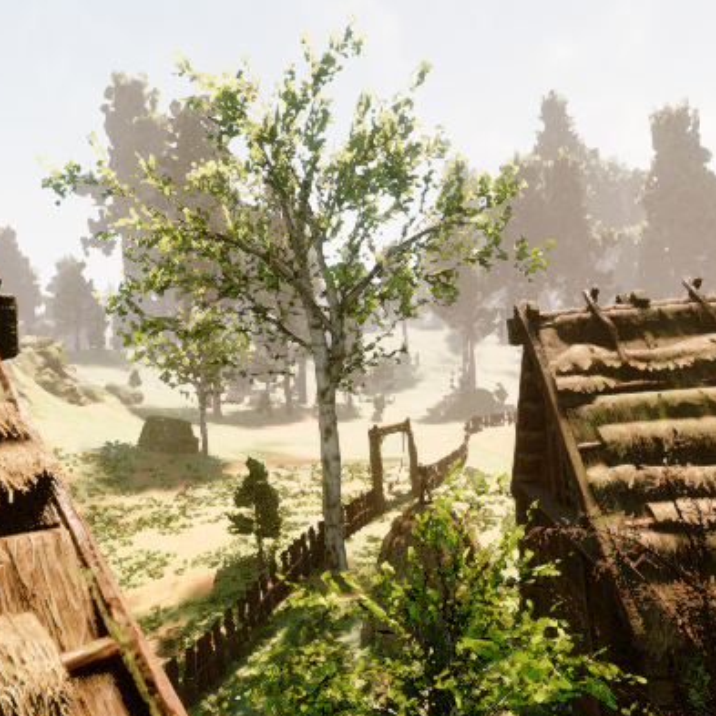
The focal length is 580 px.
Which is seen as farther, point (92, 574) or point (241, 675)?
point (241, 675)

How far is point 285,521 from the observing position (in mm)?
24633

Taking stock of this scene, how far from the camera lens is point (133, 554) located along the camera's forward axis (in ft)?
71.8

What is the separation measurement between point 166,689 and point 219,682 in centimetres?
1205

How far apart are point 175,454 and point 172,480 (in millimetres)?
5447

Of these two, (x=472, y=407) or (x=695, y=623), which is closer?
(x=695, y=623)

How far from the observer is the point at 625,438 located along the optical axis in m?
9.85

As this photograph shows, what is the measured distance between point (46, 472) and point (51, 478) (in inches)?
2.4

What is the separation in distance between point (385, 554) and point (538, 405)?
5.13 m

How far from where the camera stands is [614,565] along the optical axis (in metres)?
8.12

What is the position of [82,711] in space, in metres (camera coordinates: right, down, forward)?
(-1.45, 1.85, 3.05)

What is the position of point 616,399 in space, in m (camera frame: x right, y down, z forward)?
(4.44, 0.71, 10.43)

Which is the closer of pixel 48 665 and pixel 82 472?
pixel 48 665

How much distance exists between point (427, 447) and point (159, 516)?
78.4 ft

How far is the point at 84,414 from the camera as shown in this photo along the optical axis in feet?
152

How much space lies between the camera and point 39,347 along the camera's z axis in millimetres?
50337

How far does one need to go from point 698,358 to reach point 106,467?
104ft

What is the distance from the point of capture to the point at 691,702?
824cm

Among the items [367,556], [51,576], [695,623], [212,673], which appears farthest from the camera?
[367,556]

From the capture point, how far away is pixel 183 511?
27744 mm

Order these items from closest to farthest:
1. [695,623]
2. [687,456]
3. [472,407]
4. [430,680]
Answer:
[430,680], [695,623], [687,456], [472,407]

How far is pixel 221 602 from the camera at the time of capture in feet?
58.3

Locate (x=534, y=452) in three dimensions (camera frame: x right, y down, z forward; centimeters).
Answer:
(438, 236, 1502)
